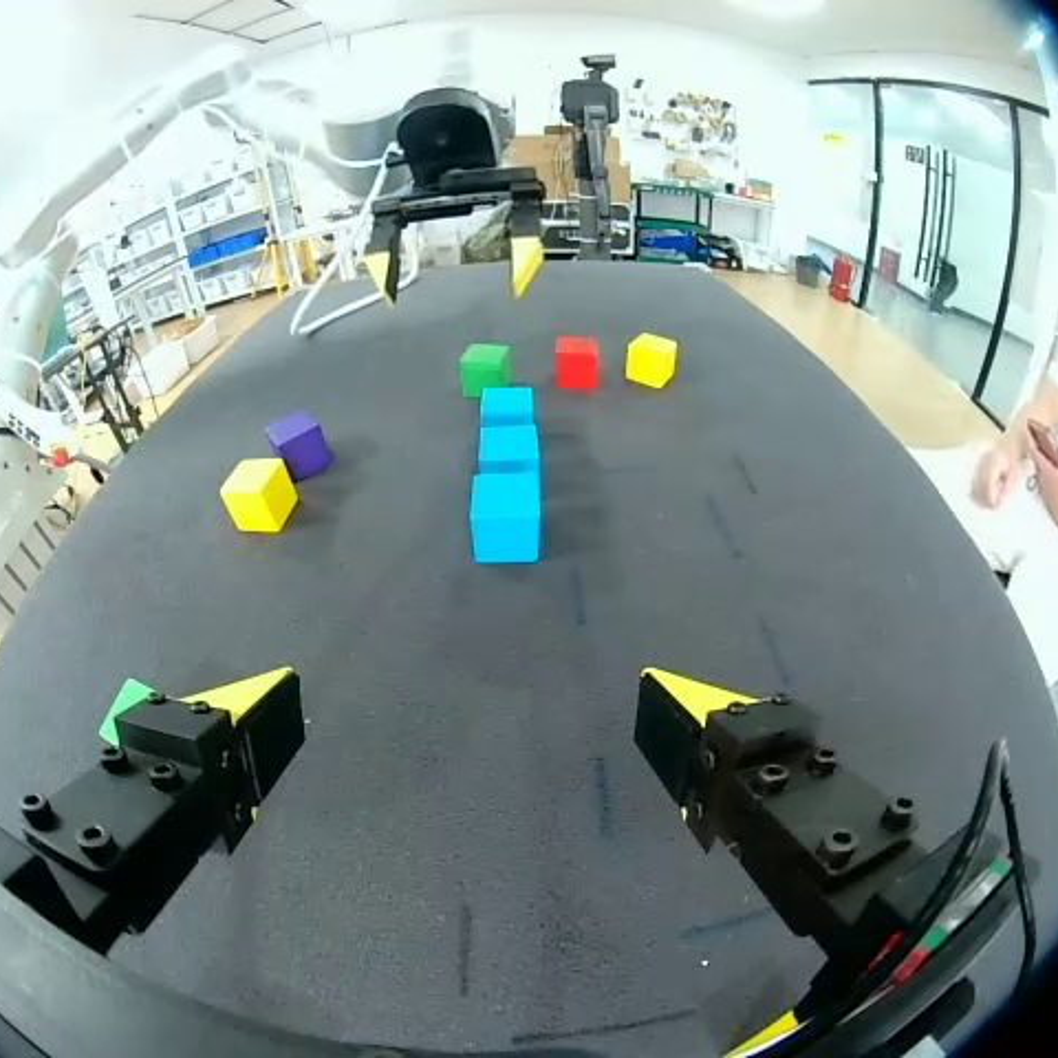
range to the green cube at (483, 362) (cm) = 31.5
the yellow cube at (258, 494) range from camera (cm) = 22.6
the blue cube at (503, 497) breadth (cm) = 2.9
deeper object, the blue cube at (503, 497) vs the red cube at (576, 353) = red cube
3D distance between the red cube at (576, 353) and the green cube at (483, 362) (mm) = 67
